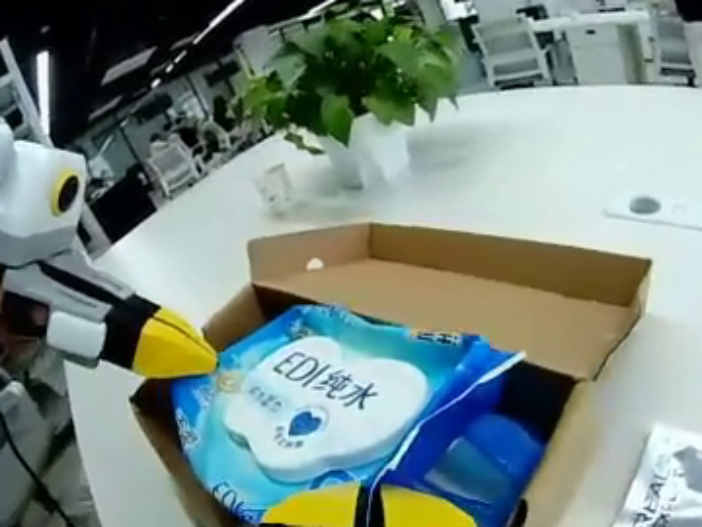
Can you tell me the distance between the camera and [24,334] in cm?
16.9

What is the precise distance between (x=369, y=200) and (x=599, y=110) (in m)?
0.484

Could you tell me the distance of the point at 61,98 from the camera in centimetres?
445.7

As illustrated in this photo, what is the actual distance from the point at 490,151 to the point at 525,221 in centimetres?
26.3

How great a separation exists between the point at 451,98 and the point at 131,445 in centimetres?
64.2

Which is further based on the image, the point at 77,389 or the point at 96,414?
the point at 77,389

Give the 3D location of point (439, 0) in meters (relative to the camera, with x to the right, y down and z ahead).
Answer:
(1.200, -3.734, 4.893)

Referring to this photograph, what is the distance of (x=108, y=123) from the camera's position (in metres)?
5.186

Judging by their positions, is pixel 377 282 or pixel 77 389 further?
pixel 77 389

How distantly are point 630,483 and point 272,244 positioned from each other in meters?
0.343

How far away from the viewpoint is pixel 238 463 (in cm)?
15.0

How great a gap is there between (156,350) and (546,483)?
19.3cm

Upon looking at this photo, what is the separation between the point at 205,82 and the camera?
5.696 meters

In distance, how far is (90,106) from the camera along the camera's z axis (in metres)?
4.992

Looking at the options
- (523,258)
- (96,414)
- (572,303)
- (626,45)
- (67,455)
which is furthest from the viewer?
(626,45)

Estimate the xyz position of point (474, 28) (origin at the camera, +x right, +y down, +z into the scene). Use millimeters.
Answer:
(956, -1889, 2802)

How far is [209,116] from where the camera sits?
581.7 cm

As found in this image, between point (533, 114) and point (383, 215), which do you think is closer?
point (383, 215)

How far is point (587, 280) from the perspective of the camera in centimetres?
28.3

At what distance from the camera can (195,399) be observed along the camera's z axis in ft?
0.650

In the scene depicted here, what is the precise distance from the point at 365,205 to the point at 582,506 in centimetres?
54.3

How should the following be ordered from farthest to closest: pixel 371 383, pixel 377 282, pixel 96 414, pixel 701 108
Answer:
1. pixel 701 108
2. pixel 96 414
3. pixel 377 282
4. pixel 371 383

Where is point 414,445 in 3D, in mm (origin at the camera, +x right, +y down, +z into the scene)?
(19, 55, 115)
